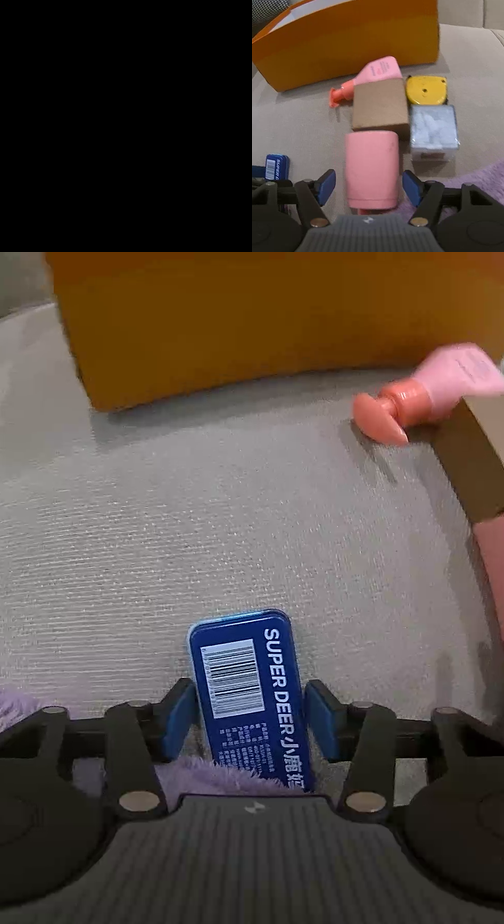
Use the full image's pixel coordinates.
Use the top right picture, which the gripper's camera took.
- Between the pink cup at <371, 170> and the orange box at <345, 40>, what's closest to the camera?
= pink cup
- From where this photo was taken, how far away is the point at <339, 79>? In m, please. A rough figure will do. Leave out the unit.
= 0.27
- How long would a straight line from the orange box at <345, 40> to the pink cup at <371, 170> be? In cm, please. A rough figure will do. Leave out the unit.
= 18
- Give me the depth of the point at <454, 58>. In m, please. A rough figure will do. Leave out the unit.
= 0.24
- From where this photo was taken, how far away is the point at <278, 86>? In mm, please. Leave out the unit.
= 275
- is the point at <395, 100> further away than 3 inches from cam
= Yes
